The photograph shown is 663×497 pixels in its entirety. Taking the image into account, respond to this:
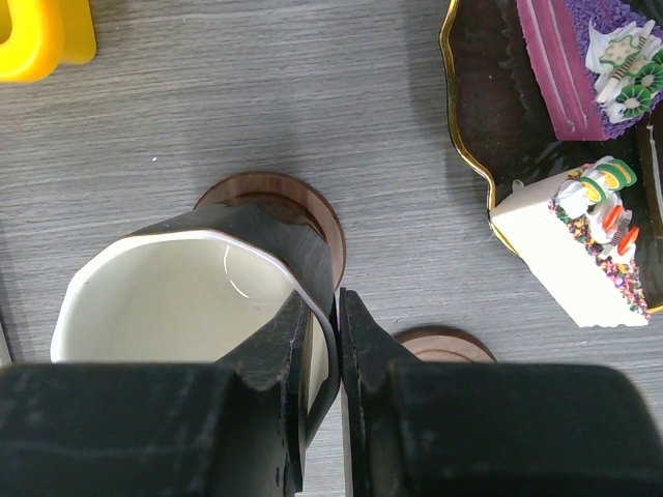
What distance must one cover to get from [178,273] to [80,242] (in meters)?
0.109

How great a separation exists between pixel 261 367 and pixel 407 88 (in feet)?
0.567

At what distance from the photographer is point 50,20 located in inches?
5.67

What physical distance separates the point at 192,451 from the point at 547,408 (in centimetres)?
2.9

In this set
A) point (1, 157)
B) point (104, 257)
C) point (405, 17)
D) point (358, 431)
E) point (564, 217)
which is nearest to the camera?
point (358, 431)

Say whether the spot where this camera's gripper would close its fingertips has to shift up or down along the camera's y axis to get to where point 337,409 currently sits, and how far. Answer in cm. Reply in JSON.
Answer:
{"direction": "down", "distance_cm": 8.6}

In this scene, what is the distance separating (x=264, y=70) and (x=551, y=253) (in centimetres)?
16.0

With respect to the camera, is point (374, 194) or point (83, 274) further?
point (374, 194)

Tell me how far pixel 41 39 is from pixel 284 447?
0.537 ft

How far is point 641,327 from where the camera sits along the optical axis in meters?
0.242

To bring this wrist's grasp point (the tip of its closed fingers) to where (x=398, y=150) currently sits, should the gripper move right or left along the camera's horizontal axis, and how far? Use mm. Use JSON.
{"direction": "right", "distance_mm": 37}

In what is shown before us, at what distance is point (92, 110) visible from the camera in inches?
8.22

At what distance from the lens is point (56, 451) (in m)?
0.030

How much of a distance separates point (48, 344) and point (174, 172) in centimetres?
13.8

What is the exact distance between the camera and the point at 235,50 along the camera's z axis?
0.200 m

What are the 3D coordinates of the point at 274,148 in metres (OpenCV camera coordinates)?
(-0.031, -0.052, 0.214)

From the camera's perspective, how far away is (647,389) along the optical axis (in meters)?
0.254

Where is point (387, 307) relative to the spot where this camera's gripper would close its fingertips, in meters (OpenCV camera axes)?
(0.035, 0.017, 0.090)

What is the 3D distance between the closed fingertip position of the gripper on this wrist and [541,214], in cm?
9.2

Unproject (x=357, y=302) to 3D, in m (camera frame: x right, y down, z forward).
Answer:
(0.008, 0.017, 0.125)

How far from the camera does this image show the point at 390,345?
0.299 ft

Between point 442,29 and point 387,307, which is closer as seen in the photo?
point 442,29

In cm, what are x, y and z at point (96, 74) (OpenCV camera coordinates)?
(-12.0, -8.8, 20.4)

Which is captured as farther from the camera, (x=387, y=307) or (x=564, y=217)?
(x=387, y=307)

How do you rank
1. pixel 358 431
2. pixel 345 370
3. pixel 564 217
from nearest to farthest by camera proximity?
pixel 358 431 < pixel 345 370 < pixel 564 217

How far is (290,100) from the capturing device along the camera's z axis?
20.7 centimetres

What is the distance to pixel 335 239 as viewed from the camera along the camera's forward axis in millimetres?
221
